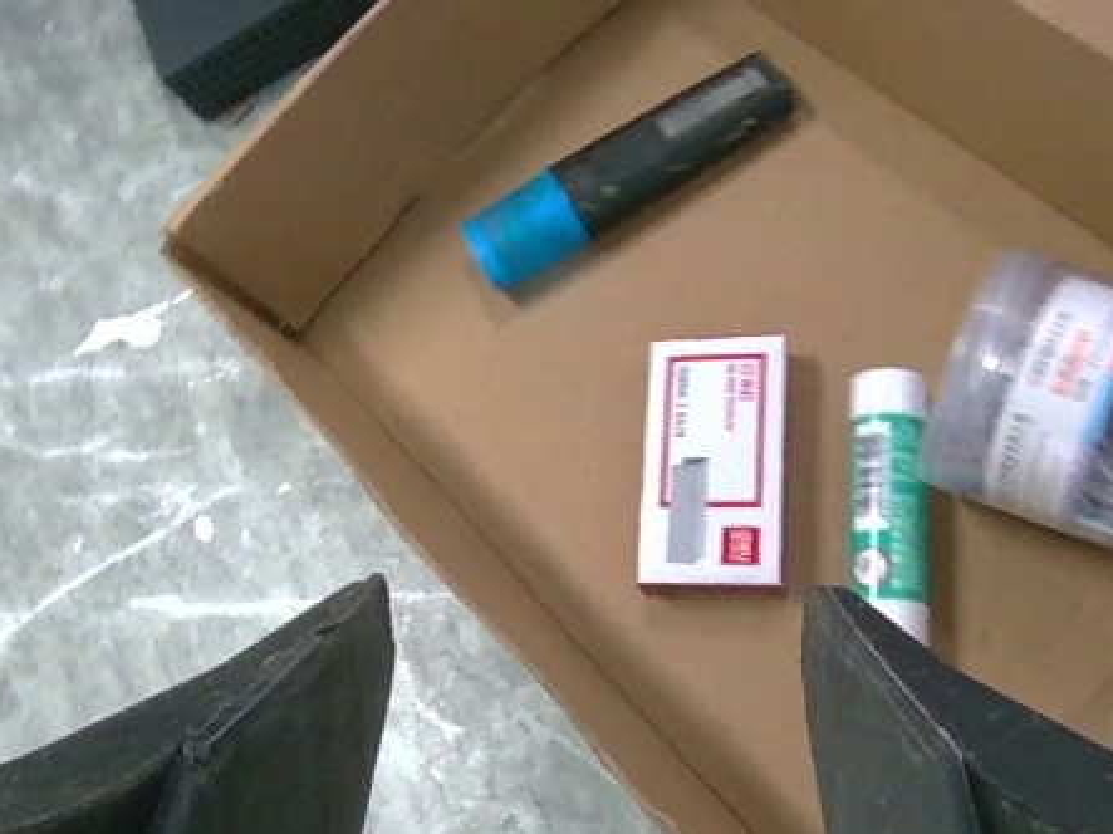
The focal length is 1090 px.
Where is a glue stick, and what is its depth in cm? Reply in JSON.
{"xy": [890, 531], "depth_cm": 26.5}
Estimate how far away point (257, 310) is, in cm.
33.3
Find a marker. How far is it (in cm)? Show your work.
Pixel: (601, 182)
Opposite edges: (477, 263), (780, 73)
Span in the image = √((780 - 477)² + (263 - 73)²) = 358 px
Real span ≈ 10.5 cm
Depth = focal length × real span / span in the image = 1090 × 10.5 / 358 = 32.0 cm
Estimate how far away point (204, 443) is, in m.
0.349
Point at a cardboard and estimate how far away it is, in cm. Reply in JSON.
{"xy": [1016, 124], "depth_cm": 28.6}
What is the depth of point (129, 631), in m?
0.336
